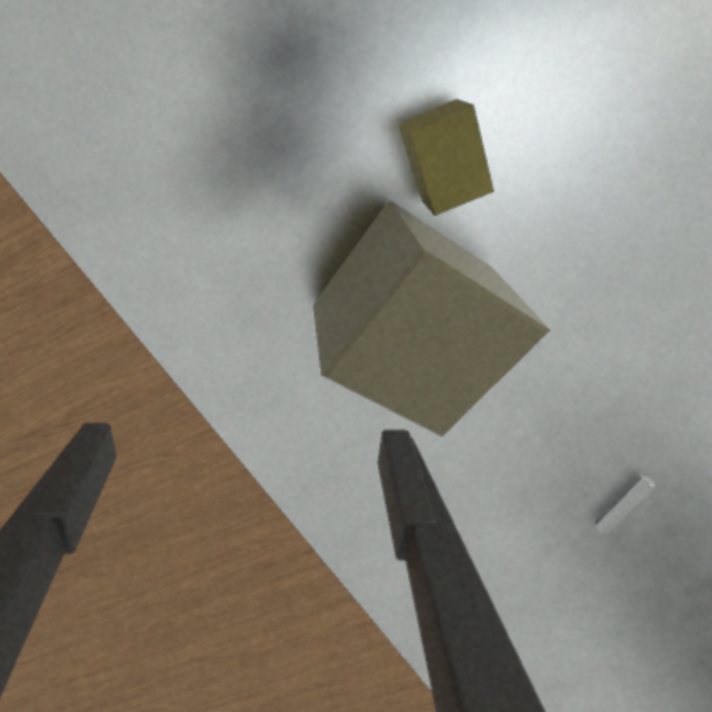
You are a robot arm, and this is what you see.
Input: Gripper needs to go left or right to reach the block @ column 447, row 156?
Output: right
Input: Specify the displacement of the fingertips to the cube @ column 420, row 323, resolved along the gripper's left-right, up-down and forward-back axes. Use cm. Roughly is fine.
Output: right: 5 centimetres, up: 1 centimetre, forward: 5 centimetres
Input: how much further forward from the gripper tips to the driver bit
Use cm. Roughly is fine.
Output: 11 centimetres
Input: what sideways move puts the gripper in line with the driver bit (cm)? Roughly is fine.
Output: right: 20 centimetres
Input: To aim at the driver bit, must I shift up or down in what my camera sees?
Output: down
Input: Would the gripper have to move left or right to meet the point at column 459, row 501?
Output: right
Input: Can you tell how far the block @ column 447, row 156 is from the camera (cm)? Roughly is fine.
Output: 17 centimetres
